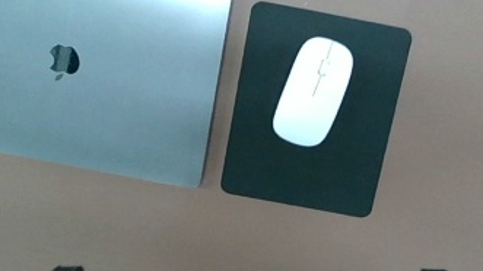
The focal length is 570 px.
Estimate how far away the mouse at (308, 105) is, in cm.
57.5
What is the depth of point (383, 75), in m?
0.575
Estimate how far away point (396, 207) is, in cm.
60.5
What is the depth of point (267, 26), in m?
0.566
